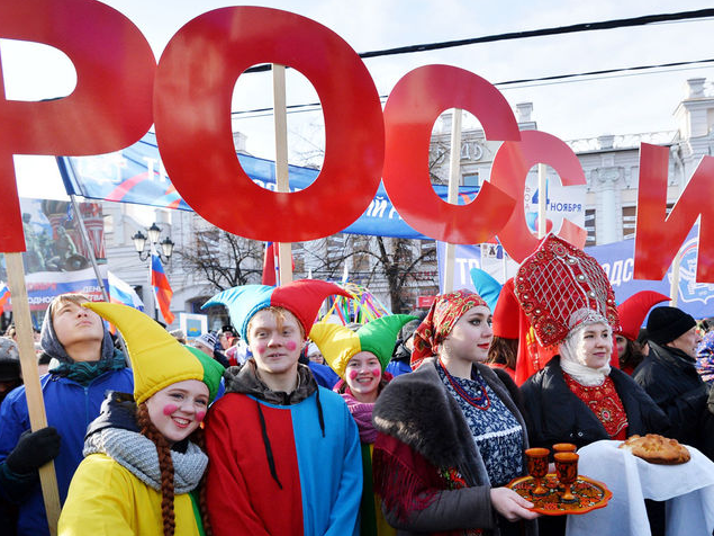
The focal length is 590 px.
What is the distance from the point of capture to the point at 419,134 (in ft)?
11.8

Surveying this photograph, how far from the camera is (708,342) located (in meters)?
4.30

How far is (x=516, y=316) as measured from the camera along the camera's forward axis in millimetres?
3615

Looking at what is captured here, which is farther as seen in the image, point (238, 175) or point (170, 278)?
point (170, 278)

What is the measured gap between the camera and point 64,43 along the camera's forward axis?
8.38ft

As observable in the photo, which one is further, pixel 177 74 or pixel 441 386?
pixel 177 74

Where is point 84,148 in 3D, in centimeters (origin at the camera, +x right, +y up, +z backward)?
(-114, 50, -259)

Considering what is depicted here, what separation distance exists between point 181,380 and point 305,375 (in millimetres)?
543

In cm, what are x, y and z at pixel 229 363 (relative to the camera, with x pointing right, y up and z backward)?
(-125, -95, -598)

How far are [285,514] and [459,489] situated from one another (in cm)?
67

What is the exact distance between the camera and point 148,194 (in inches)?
211

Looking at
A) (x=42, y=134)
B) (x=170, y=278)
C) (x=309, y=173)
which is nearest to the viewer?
(x=42, y=134)

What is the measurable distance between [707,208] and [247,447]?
4583mm

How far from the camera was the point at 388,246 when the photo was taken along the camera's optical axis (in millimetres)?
22280

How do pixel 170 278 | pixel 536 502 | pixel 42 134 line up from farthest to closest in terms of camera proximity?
pixel 170 278
pixel 42 134
pixel 536 502

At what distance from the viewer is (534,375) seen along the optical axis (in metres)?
2.86

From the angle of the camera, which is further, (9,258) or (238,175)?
(238,175)

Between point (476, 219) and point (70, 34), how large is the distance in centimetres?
239

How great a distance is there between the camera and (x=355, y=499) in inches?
93.6

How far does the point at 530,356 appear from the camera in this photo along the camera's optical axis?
3.05 metres

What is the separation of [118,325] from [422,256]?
18028mm

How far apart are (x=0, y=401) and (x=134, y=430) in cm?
207

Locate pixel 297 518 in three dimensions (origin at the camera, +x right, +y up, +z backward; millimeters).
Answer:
(-224, -958, -2267)
